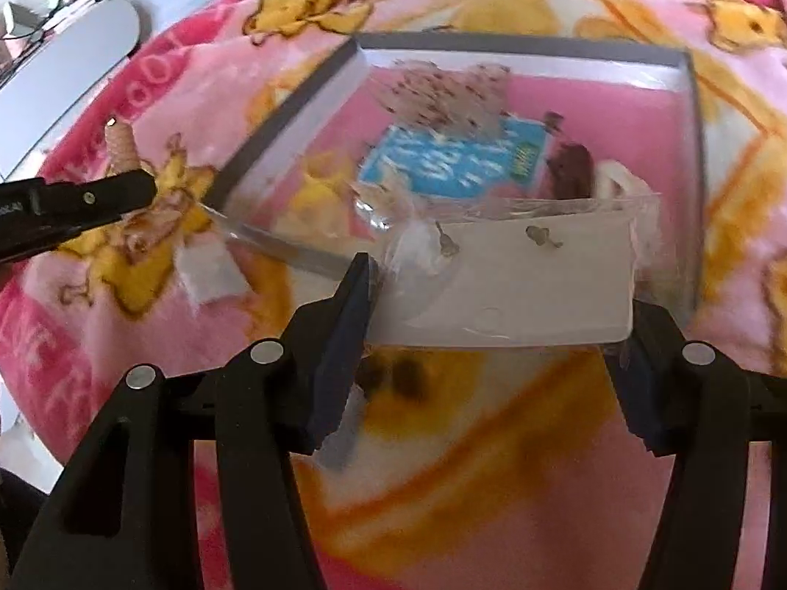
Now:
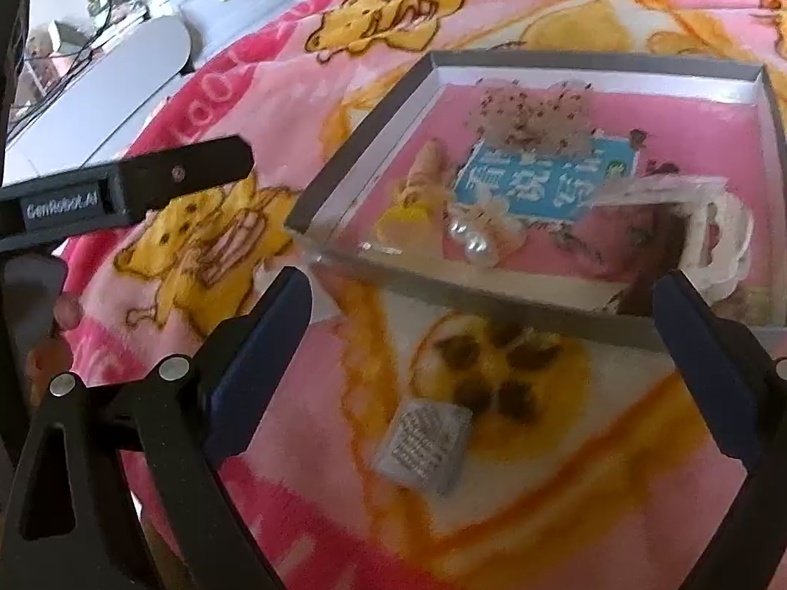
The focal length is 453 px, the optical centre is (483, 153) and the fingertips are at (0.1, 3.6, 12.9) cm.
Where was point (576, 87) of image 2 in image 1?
[493, 69]
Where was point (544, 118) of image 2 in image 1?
[458, 99]
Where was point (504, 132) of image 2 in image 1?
[417, 112]
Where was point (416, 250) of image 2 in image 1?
[325, 227]
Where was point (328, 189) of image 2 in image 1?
[245, 168]
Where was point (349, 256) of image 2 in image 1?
[262, 233]
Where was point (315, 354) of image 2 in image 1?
[224, 328]
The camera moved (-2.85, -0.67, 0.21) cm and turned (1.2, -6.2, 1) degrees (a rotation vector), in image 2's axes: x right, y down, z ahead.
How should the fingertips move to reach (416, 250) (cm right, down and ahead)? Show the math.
In image 1: (325, 227)
Lens distortion: too large to triangulate
Depth by eye ~ 27.5 cm
Right of the camera = (x - centre x) * depth / focal length = (416 - 483) * 27.5 / 453 = -4.1 cm
Down from the camera = (y - centre y) * depth / focal length = (250 - 153) * 27.5 / 453 = 5.9 cm
From the fingertips = (right, down, depth) - fingertips = (-4.1, 5.9, 27.5) - (0.1, 3.6, 12.9) = (-4.2, 2.3, 14.6) cm
Between the fingers? no
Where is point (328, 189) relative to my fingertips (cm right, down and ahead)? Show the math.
In image 1: (245, 168)
Lens distortion: too large to triangulate
Depth by eye ~ 32.1 cm
Right of the camera ~ -11.5 cm
Down from the camera ~ 2.7 cm
From the fingertips = (right, down, depth) - fingertips = (-11.5, 2.7, 32.1) - (0.1, 3.6, 12.9) = (-11.6, -0.9, 19.2) cm
Between the fingers? no
